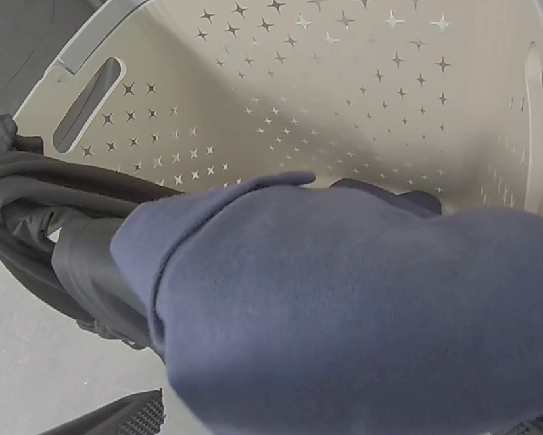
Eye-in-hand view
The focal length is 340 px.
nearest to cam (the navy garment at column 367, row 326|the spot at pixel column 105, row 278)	navy garment at column 367, row 326
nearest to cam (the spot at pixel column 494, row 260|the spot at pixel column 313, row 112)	spot at pixel column 494, row 260
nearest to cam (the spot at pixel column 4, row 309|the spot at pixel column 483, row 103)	spot at pixel column 483, row 103
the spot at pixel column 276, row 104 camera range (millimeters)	409
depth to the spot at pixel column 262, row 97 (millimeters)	408
